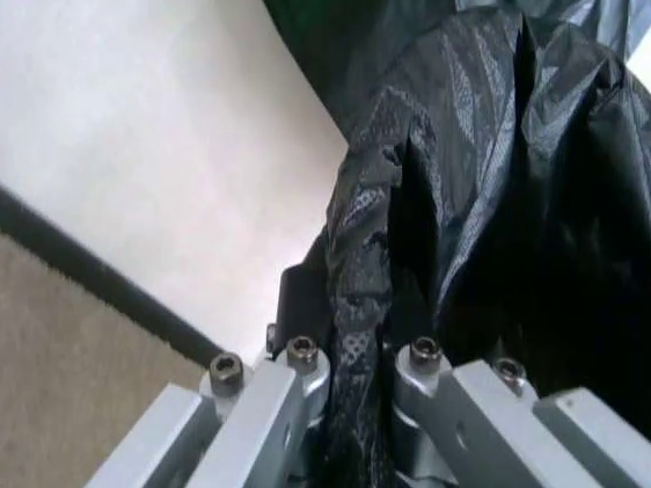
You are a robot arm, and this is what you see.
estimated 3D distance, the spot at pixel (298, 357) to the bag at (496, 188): 9.6 cm
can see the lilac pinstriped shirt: False
